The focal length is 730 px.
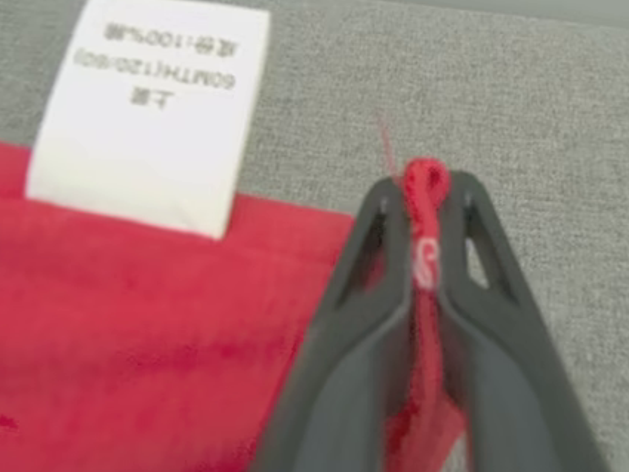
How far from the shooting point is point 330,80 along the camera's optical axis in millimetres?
211

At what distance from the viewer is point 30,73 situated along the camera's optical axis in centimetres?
21.3

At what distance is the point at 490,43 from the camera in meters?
0.223

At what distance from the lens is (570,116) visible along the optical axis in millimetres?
203

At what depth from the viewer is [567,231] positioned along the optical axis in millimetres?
179

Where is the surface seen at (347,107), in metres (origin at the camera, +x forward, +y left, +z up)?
(0.205, -0.010, 0.036)

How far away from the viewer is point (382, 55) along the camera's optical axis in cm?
21.8

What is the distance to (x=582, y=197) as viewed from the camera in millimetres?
185

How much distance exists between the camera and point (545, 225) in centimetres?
18.0

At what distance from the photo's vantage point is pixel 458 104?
0.675 ft
